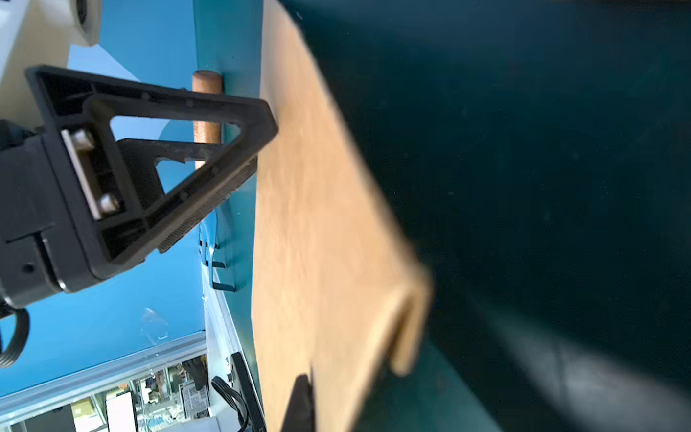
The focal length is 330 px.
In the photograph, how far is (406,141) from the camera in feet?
0.311

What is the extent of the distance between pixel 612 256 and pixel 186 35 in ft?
1.279

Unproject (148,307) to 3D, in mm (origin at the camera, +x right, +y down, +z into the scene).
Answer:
(-353, 151, 556)

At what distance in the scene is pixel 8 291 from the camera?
101 mm

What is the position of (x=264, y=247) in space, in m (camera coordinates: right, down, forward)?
(-0.045, 0.016, 0.181)

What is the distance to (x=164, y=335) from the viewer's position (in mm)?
611

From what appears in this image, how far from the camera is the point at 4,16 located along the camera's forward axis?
4.85 inches

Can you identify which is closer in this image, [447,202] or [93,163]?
[447,202]

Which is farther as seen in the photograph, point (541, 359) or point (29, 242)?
point (29, 242)

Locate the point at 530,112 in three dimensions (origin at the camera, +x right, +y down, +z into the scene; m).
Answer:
(0.035, -0.018, 0.067)

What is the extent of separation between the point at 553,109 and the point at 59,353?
728 millimetres

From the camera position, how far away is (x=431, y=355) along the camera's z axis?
0.332ft

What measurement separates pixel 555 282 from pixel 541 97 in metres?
0.033

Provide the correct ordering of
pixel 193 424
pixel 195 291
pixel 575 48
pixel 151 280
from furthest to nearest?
pixel 195 291
pixel 151 280
pixel 193 424
pixel 575 48

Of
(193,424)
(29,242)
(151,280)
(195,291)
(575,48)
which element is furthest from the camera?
(195,291)

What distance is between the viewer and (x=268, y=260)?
0.578 ft

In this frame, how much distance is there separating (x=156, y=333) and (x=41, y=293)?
0.581m

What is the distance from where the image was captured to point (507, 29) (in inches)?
2.66

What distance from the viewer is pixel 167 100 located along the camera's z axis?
121 millimetres

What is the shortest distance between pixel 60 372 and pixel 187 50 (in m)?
0.569

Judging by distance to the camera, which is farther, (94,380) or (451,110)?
(94,380)

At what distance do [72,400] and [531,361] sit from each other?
74.9cm

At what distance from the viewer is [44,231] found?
4.11 inches
